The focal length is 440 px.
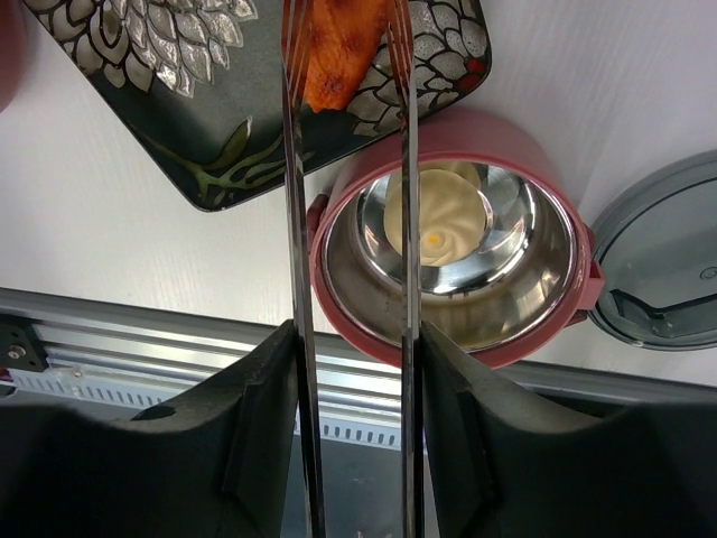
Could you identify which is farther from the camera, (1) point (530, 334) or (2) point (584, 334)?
(2) point (584, 334)

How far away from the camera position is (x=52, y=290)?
0.37 m

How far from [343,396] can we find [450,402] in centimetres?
32.9

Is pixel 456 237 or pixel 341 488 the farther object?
pixel 341 488

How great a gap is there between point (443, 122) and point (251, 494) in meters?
0.19

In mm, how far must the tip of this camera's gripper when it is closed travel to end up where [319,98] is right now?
129

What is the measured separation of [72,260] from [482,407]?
369 millimetres

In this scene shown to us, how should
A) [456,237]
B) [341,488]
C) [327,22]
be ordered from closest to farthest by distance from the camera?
[327,22] → [456,237] → [341,488]

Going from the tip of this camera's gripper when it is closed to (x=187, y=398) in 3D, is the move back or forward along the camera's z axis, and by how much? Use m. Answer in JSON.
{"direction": "back", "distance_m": 0.064}

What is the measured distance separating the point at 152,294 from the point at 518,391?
337 mm

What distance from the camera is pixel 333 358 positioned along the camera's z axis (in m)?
0.38

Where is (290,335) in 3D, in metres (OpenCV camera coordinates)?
(-0.021, 0.018, 0.131)

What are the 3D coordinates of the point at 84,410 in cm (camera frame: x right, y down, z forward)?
(-30.7, 15.1, 47.8)

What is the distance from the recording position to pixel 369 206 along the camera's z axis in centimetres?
26.5

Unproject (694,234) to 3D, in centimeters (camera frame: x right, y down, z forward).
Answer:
(19.6, -2.3, 25.7)

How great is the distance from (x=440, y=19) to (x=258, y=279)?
0.702 ft

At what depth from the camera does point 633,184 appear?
0.832 ft

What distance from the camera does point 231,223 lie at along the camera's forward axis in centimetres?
30.4

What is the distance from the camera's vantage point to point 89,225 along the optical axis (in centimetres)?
32.1

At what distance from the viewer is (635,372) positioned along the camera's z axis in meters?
0.35

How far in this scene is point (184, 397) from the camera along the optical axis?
87 millimetres

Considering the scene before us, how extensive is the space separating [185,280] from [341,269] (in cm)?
14.9

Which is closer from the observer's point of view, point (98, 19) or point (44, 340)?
point (98, 19)

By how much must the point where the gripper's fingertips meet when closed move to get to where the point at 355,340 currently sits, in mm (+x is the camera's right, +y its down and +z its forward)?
(-3, 21, 118)

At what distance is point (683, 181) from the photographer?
238 mm

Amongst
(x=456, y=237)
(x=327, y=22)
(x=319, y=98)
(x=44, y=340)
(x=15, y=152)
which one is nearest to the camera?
(x=327, y=22)

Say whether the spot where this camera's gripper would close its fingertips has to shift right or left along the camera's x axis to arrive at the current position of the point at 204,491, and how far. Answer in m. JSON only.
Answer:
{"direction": "left", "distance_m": 0.020}
